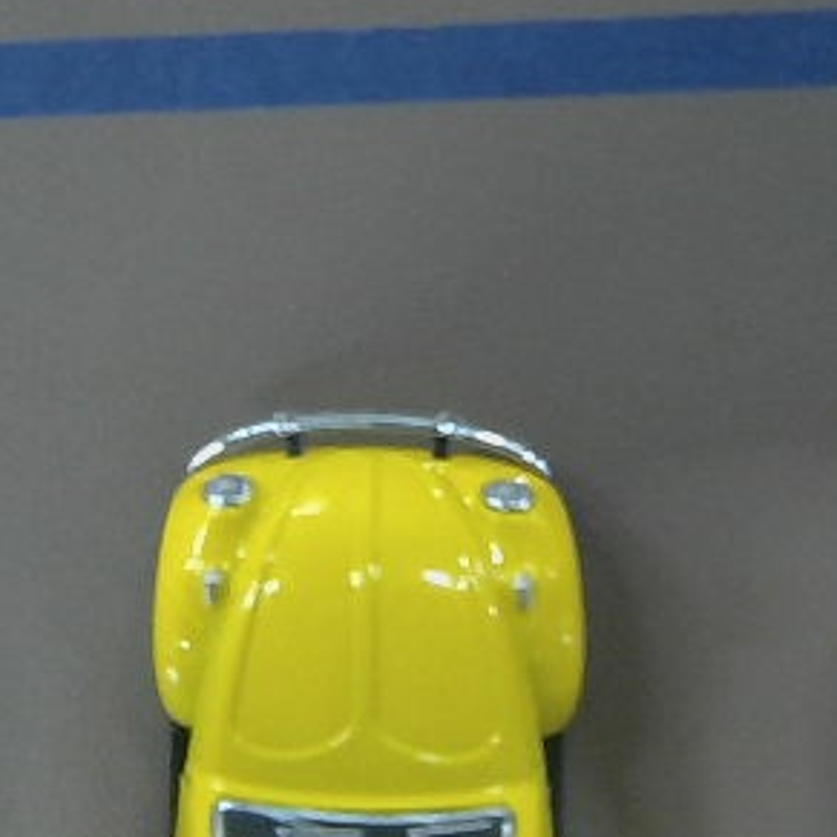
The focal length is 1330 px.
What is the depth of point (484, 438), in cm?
16.1
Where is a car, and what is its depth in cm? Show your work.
Location: (366, 582)
Endpoints: (156, 668), (582, 668)
Span in pixels = 582 - 156 = 426 px
True span ≈ 4.7 cm
Distance from the camera = focal length · true span / span in pixels = 1330 · 4.7 / 426 = 14.7 cm
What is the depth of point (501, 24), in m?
0.172
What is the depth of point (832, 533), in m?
0.166
